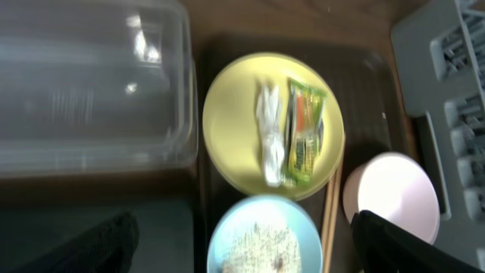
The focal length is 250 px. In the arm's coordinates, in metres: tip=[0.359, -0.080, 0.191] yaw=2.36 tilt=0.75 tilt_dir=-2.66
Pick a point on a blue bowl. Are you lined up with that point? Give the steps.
Blue bowl: at (228, 228)
Where the gripper would land if lowered straight down: (196, 208)
Gap right in the image ~ 0.035 m
Gap up in the image ~ -0.021 m
Image right, in the arm's axes = (cos(yaw), sin(yaw)) = (cos(2.36), sin(2.36)) = (-0.710, 0.704)
Image up, in the arm's axes = (-sin(yaw), cos(yaw)) = (-0.704, -0.710)
Move = gap right * image right + gap up * image up = 0.035 * (-0.710, 0.704) + (-0.021) * (-0.704, -0.710) = (-0.010, 0.040) m
Target = tip + move = (0.359, -0.080) + (-0.010, 0.040) = (0.349, -0.040) m
Distance to move = sqrt((-0.010)**2 + 0.040**2) = 0.041 m
Lined up (within 0.02 m)? 0.041 >= 0.02, so no
